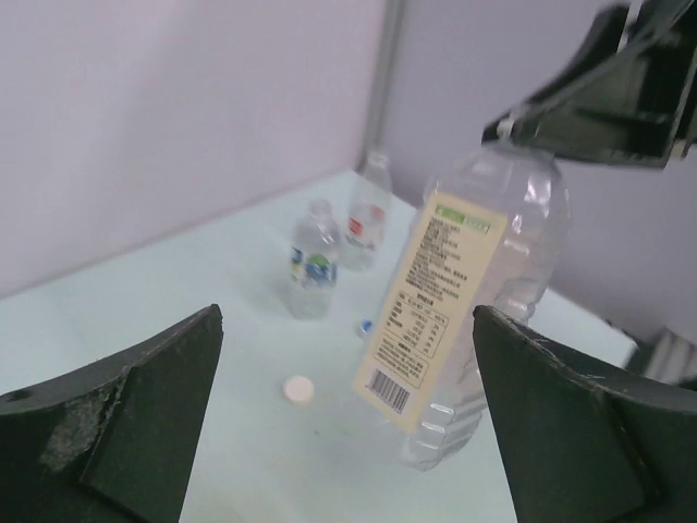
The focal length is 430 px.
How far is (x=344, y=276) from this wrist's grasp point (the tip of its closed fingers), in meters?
0.60

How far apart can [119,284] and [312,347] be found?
32.0cm

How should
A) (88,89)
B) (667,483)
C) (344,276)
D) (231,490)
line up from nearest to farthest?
(667,483), (231,490), (88,89), (344,276)

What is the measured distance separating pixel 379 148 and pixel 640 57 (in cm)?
82.2

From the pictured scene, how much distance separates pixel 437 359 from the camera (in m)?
0.24

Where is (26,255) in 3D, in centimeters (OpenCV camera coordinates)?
(-46.9, -1.3, 60.6)

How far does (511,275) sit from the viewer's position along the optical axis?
0.770ft

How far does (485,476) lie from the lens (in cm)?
51.5

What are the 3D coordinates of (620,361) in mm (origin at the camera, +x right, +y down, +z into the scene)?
(441, 158, 694)

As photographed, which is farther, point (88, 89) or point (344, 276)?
point (344, 276)

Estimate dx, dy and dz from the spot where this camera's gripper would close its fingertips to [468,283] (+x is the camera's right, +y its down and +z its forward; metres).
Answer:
(0.066, -0.007, 0.085)

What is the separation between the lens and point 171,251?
734 mm

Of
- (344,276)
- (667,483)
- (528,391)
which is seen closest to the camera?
(667,483)

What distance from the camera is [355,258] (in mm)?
750

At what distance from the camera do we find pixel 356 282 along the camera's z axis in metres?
0.74

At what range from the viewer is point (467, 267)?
0.23 m

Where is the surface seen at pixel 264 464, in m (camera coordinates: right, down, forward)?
(-0.102, 0.231, 0.488)

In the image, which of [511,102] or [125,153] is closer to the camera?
[125,153]

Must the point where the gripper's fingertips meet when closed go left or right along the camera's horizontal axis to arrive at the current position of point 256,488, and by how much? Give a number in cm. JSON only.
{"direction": "left", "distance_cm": 10.4}

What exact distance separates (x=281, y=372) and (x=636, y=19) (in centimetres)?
51.9

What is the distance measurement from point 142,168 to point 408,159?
57.7 centimetres

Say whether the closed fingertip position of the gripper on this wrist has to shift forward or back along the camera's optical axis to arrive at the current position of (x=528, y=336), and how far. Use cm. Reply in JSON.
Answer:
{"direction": "back", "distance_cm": 3.8}

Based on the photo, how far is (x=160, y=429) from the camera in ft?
0.33

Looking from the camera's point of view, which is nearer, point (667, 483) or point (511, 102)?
point (667, 483)

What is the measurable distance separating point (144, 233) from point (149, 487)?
0.71m

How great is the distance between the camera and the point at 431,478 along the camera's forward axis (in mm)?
504
